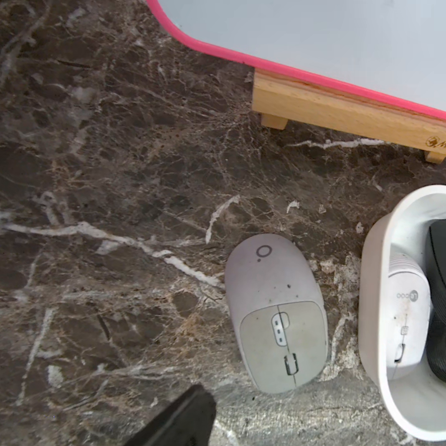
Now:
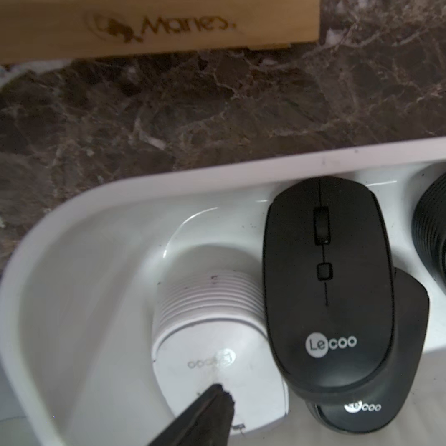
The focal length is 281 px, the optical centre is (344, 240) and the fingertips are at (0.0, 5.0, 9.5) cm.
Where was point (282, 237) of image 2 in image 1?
[443, 238]
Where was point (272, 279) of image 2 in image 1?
[441, 255]
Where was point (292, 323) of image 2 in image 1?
out of view
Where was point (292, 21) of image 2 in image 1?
out of view
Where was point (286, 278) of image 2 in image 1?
out of view
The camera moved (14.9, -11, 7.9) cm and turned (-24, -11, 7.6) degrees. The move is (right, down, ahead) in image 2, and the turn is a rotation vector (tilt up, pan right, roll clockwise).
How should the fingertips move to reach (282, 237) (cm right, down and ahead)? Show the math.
Same point in image 1: (443, 238)
Lens distortion: small
Without the rotation = (443, 238) rotated by (24, 11, -7.6) degrees = (515, 84)
Shift in x = 515 - 282 = 233 px
Pixels from centre = 515 - 344 = 171 px
Depth = (focal length · move right - pixels from centre · move ahead) / shift = (281 · 14.9 - 171 · 7.9) / 233 = (4186.9 - 1350.9) / 233 = 2836 / 233 = 12.2 cm
Right of the camera = (x - centre x) · depth / focal length = (282 - 344) · 12.2 / 281 = -2.7 cm
Down from the camera = (y - centre y) · depth / focal length = (237 - 240) · 12.2 / 281 = -0.1 cm
Offset = (right, down, depth) - fingertips = (-2.7, -0.1, 12.2) - (0.0, 5.0, 9.5) = (-2.7, -5.1, 2.7) cm
Between the fingers? no
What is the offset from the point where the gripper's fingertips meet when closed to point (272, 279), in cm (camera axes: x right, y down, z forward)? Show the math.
Same point in image 1: (441, 255)
Lens distortion: small
Without the rotation = (441, 255) rotated by (24, 11, -7.6) degrees = (511, 108)
Shift in x = 511 - 272 = 239 px
Pixels from centre = 511 - 344 = 167 px
Depth = (focal length · move right - pixels from centre · move ahead) / shift = (281 · 14.9 - 167 · 7.9) / 239 = (4186.9 - 1319.3) / 239 = 2867.6 / 239 = 12.0 cm
Right of the camera = (x - centre x) · depth / focal length = (272 - 344) · 12.0 / 281 = -3.1 cm
Down from the camera = (y - centre y) · depth / focal length = (279 - 240) · 12.0 / 281 = 1.7 cm
Offset = (right, down, depth) - fingertips = (-3.1, 1.7, 12.0) - (0.0, 5.0, 9.5) = (-3.1, -3.3, 2.5) cm
Between the fingers? no
